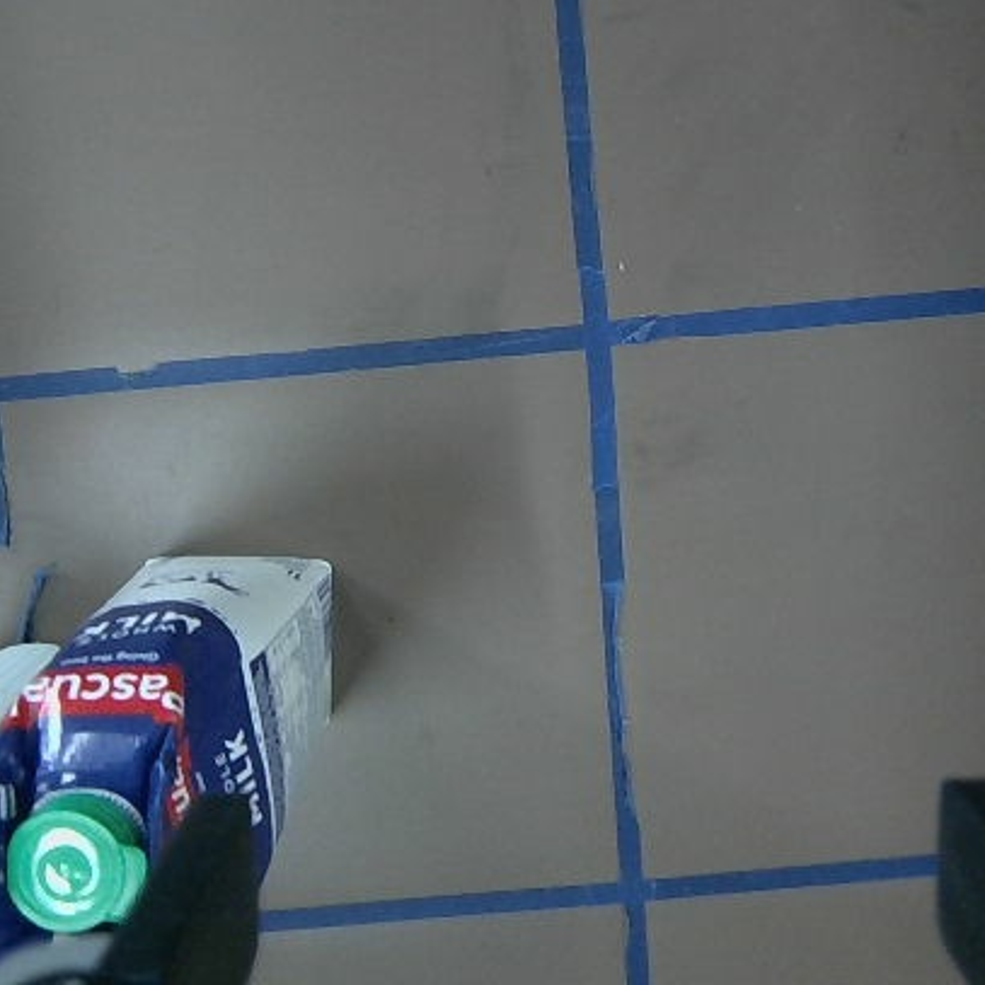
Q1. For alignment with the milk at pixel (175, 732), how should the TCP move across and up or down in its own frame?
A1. left: 9.7 cm, down: 4.1 cm

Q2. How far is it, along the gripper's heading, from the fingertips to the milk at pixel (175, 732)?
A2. 12.6 cm

